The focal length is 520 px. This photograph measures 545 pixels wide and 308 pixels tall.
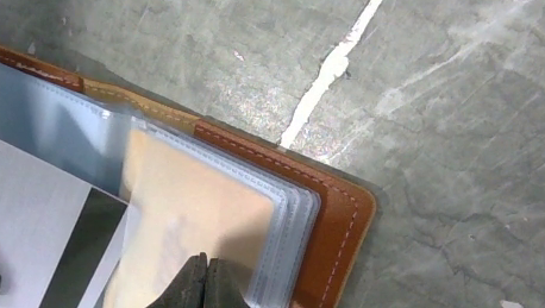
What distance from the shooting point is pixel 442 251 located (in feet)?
0.428

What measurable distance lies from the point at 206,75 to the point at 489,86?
75 mm

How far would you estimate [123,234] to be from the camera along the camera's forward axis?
0.168 m

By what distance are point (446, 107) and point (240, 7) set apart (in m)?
0.059

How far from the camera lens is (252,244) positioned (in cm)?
14.3

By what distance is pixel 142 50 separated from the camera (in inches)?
6.31

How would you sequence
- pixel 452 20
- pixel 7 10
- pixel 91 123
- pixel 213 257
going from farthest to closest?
pixel 7 10 → pixel 91 123 → pixel 213 257 → pixel 452 20

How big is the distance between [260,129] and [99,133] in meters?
0.054

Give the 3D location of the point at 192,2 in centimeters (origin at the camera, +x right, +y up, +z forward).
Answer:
(-2.3, 4.2, 14.8)

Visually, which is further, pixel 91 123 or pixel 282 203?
pixel 91 123

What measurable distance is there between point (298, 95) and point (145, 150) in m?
0.050

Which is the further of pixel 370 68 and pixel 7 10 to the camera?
pixel 7 10

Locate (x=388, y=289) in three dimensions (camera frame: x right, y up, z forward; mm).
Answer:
(31, -37, 140)

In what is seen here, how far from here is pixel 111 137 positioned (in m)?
0.161

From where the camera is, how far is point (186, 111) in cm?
15.8

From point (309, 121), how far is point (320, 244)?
3.3 centimetres

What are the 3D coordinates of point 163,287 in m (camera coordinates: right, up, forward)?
(-0.036, -0.044, 0.163)

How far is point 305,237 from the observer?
141 mm

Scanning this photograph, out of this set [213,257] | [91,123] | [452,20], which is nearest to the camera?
[452,20]

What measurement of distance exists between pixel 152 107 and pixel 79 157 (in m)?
0.033

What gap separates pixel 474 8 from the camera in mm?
115

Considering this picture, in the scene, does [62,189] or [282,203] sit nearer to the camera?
[282,203]

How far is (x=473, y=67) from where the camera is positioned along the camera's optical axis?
0.118 m
